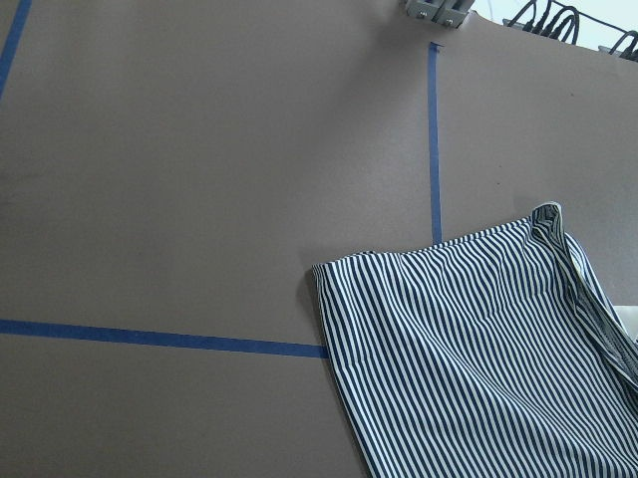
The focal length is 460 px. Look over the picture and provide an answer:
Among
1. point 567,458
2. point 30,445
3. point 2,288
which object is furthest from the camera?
point 567,458

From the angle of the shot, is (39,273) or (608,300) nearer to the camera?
(39,273)

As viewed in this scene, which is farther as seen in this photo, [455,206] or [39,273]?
[455,206]

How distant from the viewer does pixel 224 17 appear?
460 mm

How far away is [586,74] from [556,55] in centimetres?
4.5

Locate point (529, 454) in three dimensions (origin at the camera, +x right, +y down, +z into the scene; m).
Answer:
(0.181, 0.183, 0.397)

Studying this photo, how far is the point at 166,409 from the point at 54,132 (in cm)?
24.3

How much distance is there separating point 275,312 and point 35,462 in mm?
195

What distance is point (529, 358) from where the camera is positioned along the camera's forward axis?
0.430 metres

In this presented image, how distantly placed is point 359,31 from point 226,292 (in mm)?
317

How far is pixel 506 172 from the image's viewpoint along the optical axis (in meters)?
0.494

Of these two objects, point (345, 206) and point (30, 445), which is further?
point (345, 206)

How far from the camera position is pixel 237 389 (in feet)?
1.177

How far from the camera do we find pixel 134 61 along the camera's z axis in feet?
1.379

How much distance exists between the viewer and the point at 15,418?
0.317 meters

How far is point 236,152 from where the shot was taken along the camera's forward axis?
419 mm

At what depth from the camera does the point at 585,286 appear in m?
0.451

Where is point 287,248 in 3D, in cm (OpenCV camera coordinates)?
(-2.8, 0.6, 40.4)

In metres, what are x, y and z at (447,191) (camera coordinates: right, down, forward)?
(0.128, -0.050, 0.466)

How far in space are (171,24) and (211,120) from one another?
108 mm

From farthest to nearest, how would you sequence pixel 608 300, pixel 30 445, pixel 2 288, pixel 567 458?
pixel 608 300 > pixel 567 458 > pixel 2 288 > pixel 30 445

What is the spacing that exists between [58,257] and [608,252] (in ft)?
1.738

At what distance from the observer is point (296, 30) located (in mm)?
478
